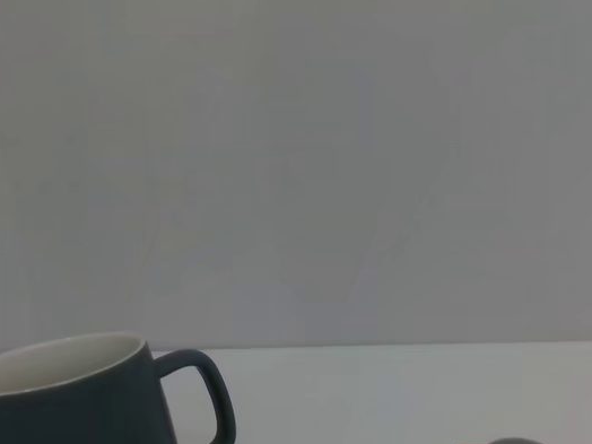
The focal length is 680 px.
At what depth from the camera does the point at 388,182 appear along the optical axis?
519 mm

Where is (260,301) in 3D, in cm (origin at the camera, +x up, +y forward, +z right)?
(-6.6, 57.5, -3.0)

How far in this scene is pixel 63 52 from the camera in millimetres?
565

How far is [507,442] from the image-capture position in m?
0.307

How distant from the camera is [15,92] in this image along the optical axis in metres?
0.589

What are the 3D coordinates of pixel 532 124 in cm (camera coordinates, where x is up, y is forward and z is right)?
(6.9, 48.1, 16.7)

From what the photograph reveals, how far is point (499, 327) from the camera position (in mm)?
519

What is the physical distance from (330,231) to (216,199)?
9.9 centimetres

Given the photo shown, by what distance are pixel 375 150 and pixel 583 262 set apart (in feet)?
0.560

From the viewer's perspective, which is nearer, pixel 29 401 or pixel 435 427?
pixel 29 401

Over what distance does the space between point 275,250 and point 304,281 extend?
0.035 metres

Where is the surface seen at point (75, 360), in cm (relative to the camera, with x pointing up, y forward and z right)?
(-6.3, 31.7, -10.0)

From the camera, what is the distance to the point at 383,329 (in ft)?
1.796

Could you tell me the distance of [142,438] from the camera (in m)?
0.285

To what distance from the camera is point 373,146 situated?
51.5cm

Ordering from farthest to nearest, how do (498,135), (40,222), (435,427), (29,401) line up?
(40,222) → (498,135) → (435,427) → (29,401)

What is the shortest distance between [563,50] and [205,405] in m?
0.343

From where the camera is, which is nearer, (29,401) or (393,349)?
(29,401)

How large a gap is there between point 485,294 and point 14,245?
42.1cm

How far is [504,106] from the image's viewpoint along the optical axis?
1.583 feet

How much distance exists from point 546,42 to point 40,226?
0.449 m

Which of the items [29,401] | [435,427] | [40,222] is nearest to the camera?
[29,401]
